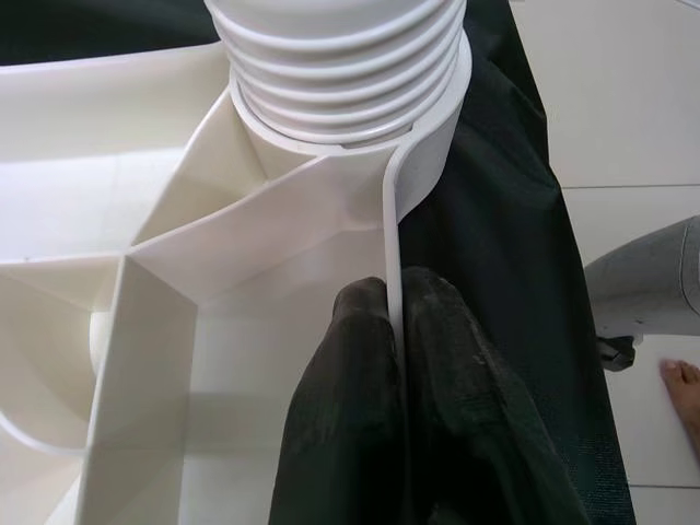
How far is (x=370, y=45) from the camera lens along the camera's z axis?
0.294ft

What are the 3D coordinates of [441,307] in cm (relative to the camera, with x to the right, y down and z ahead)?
(1.4, 0.7, 7.2)

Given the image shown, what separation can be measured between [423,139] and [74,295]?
0.12 metres

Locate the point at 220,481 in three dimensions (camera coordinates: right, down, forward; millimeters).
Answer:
(-37, 62, 125)

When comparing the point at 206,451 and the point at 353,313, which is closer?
the point at 353,313

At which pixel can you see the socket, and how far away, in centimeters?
(340, 82), 9.6 centimeters

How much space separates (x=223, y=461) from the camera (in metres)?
0.13

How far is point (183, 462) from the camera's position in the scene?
0.13 meters

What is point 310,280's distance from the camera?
147 mm

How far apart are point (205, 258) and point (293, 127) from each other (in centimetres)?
4.9

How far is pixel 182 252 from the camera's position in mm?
128

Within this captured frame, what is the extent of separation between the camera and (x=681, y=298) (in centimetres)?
35.0

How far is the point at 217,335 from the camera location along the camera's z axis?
144 mm

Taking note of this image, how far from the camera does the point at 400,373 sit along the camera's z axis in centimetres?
6.9

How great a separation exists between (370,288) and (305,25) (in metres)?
0.05

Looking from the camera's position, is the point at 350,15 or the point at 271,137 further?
the point at 271,137

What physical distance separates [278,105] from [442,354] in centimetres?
7.3

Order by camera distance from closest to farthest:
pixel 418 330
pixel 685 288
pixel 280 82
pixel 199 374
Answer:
1. pixel 418 330
2. pixel 280 82
3. pixel 199 374
4. pixel 685 288
